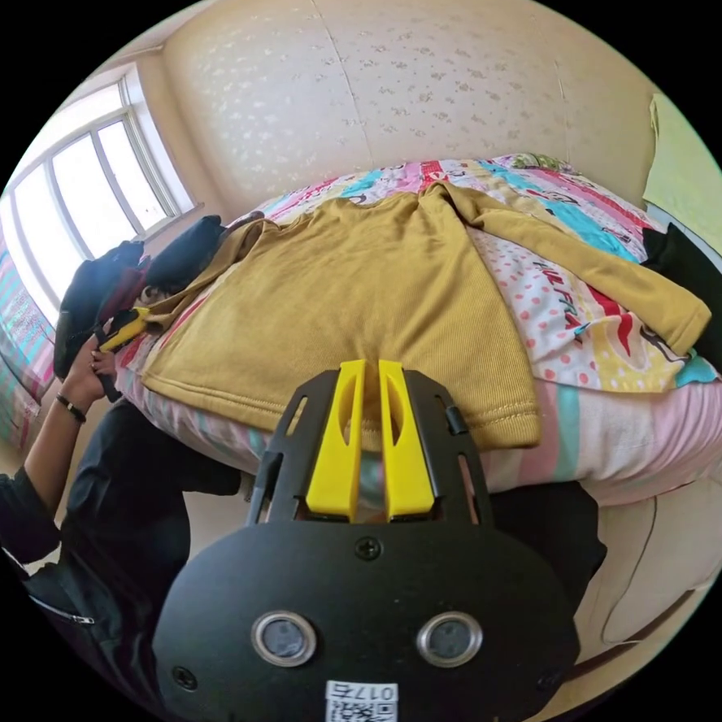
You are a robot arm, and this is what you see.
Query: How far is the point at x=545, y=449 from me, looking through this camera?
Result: 0.120 m
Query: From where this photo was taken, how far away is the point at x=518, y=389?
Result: 0.124 m
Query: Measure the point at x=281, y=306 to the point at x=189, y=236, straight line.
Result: 0.499 m
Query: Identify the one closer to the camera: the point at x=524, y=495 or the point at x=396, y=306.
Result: the point at x=524, y=495
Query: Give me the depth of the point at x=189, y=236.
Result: 0.466 m
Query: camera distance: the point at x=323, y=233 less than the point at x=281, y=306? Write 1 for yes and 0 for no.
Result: 0
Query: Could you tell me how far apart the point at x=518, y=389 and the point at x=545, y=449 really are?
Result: 0.052 m
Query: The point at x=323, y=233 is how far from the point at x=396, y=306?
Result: 0.363 m
